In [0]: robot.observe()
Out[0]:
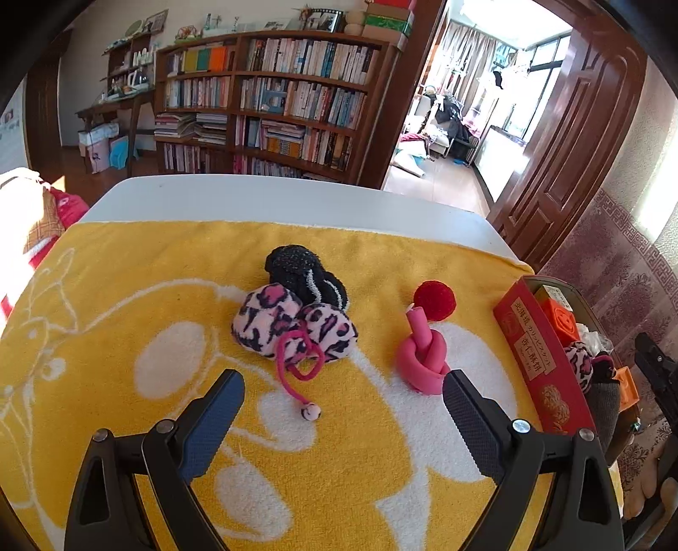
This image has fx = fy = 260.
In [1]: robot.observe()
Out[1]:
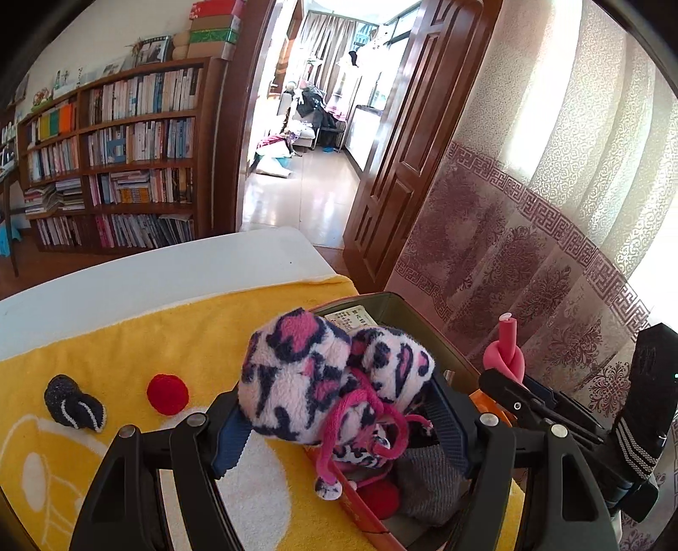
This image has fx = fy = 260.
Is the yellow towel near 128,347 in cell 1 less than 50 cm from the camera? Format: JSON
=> {"answer": true}
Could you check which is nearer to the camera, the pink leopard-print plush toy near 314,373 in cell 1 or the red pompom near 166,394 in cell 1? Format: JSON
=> {"answer": "pink leopard-print plush toy"}
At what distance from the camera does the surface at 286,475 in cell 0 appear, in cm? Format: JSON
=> {"answer_cm": 13.5}
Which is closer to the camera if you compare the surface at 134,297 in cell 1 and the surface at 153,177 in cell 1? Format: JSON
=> {"answer": "surface at 134,297 in cell 1"}
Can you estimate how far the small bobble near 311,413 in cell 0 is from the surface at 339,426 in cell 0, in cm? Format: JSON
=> {"answer_cm": 2.4}
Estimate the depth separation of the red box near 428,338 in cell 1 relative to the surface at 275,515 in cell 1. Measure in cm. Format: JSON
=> {"answer_cm": 14.1}
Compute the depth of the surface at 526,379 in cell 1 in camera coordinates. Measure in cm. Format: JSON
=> {"answer_cm": 17.6}
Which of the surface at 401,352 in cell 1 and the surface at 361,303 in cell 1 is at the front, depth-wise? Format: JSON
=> {"answer": "surface at 401,352 in cell 1"}
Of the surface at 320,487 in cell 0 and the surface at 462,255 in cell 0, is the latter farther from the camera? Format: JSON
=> {"answer": true}
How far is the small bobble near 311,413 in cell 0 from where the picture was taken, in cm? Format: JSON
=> {"answer_cm": 15.8}
